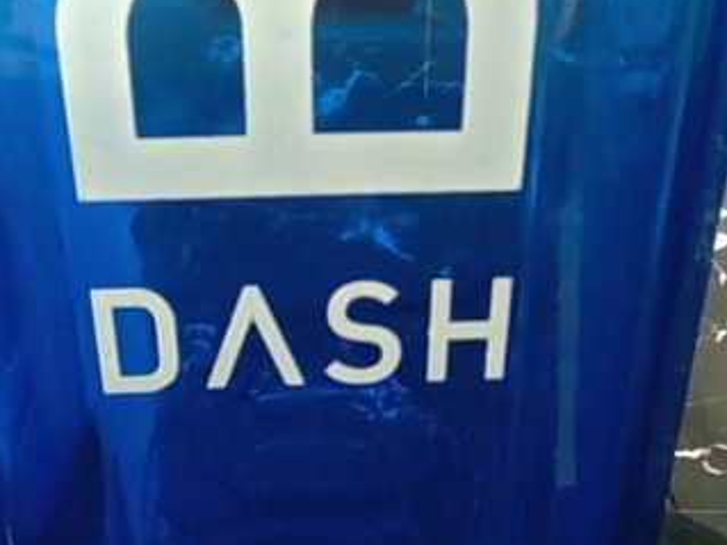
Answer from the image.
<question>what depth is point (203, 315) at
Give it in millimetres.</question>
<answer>70 millimetres</answer>
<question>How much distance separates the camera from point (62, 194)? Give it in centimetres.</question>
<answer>6.6 centimetres</answer>
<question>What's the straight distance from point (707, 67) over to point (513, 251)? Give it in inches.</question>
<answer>0.7 inches</answer>
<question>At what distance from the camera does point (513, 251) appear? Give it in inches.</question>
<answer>2.8 inches</answer>
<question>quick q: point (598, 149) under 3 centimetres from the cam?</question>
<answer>no</answer>
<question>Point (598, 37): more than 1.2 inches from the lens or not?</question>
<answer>yes</answer>
